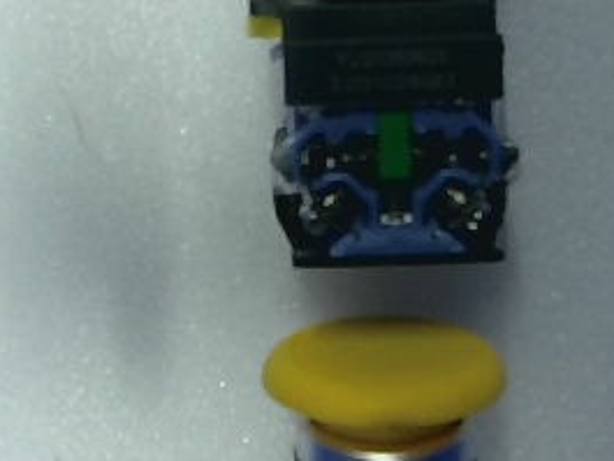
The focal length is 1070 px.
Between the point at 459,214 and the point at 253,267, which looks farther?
the point at 253,267

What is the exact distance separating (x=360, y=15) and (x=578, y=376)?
0.082m

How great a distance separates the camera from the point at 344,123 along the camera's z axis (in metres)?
0.158

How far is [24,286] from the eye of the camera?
194 millimetres

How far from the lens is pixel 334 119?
15.8 centimetres

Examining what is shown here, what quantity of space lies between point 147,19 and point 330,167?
48 millimetres

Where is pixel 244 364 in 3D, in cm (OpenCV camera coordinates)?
(-1.1, 2.4, 19.7)

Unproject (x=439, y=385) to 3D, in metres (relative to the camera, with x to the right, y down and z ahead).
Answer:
(0.020, 0.023, 0.165)

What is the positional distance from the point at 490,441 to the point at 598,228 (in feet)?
0.142

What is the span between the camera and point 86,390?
198 mm

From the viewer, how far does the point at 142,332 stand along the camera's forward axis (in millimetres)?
196

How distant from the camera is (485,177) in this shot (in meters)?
0.161

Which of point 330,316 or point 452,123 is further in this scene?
point 330,316

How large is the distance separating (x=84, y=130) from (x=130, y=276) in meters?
0.027

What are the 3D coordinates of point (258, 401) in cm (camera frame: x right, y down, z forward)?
(-0.9, 3.1, 19.8)

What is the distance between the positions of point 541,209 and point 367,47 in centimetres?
5.4

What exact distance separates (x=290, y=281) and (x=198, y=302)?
0.056ft

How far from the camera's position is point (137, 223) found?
192 millimetres

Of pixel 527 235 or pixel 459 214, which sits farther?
pixel 527 235

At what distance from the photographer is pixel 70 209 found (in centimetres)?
19.2

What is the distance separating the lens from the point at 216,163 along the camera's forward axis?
190 millimetres
